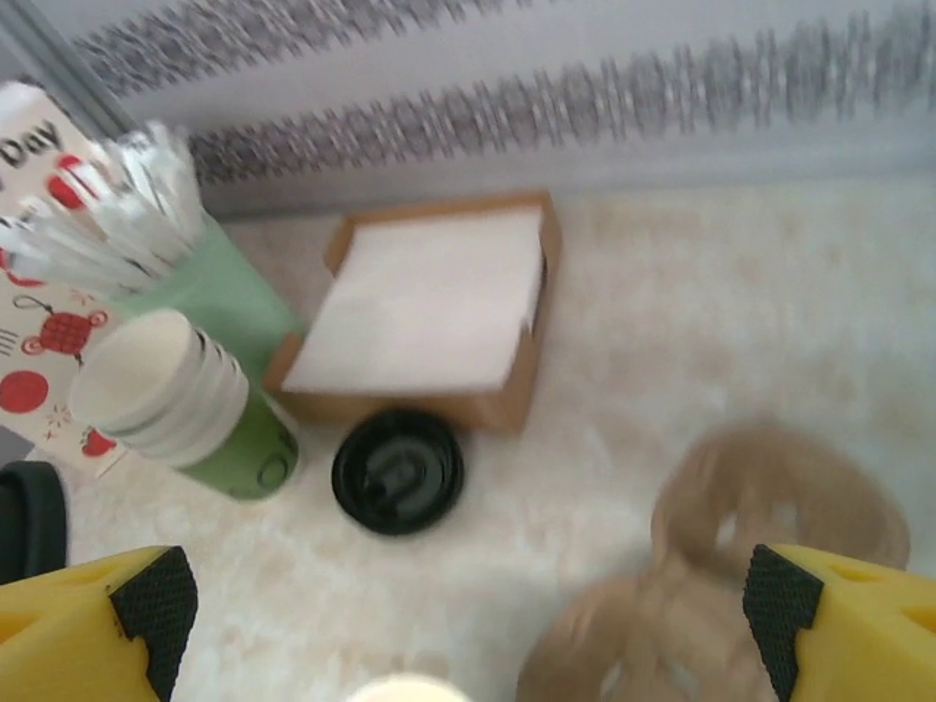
Ignoring the half of the frame that the pale green cup is missing from, which half remains to look at, left or right? left
Scanning upward from the bottom edge of the image, which of the pale green cup or the black plastic lid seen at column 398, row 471 do you hit first? the black plastic lid
Which is safer from a crop that removes the bottom part of the photo, the black plastic lid or the pale green cup? the pale green cup
If this photo were mirrored horizontally, on which side of the black plastic lid would the gripper appear, left or right? left
In a horizontally flipped copy of this photo, is the black plastic lid to the right or left of the pale green cup? left
